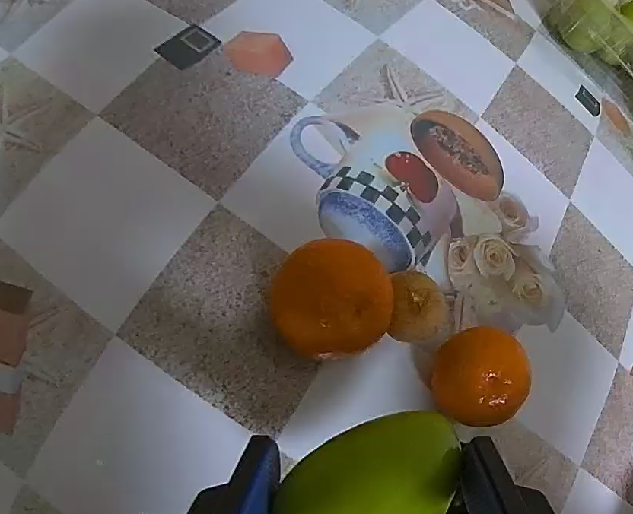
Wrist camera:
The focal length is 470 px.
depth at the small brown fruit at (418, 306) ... 156 mm
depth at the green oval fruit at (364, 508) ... 93 mm
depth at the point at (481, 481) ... 88 mm
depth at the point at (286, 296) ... 140 mm
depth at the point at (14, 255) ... 144 mm
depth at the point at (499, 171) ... 213 mm
